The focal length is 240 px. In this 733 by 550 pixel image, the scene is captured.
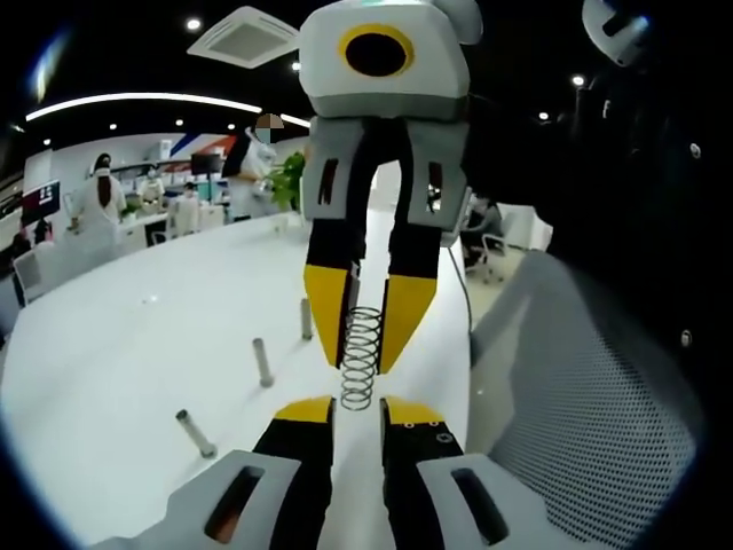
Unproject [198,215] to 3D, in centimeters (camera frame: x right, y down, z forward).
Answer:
(-196.9, -80.7, 231.9)

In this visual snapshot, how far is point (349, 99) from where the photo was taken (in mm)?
93

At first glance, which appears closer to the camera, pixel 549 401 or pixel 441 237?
pixel 441 237

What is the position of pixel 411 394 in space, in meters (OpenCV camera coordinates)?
(0.051, 0.119, 0.239)

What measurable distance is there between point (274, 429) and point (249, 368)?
0.711 feet

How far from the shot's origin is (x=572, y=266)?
0.648 ft

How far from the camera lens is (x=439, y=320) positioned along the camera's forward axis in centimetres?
39.0

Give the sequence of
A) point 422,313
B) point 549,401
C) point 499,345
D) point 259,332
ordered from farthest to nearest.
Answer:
point 259,332
point 499,345
point 549,401
point 422,313

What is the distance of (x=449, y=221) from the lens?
0.332 feet

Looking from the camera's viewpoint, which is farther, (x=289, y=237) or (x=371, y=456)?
(x=289, y=237)

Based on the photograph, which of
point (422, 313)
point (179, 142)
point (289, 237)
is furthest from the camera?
point (179, 142)

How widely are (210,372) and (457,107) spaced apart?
332mm

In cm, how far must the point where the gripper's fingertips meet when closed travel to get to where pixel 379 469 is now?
10.2

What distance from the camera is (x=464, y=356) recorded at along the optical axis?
0.986ft

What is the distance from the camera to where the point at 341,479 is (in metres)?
0.145

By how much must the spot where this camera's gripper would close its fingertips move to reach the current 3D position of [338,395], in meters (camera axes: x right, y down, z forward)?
(-0.030, 0.058, 0.117)

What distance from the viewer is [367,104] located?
0.097m

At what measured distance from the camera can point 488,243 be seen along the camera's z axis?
10.476 ft

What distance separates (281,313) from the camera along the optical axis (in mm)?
380

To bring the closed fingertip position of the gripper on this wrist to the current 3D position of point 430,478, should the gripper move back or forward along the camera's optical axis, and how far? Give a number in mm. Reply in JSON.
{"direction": "back", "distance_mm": 70}

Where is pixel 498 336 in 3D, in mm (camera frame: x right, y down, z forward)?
(183, 71, 288)

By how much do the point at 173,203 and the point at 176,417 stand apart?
2981 mm

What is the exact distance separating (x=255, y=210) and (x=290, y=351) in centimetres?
136.3

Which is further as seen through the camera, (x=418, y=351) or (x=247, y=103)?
(x=247, y=103)

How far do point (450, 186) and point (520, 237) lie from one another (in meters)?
4.456

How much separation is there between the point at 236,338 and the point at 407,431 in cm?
30.3

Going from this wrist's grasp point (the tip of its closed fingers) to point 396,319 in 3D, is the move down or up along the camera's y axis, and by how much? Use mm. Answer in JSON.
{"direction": "up", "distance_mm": 43}
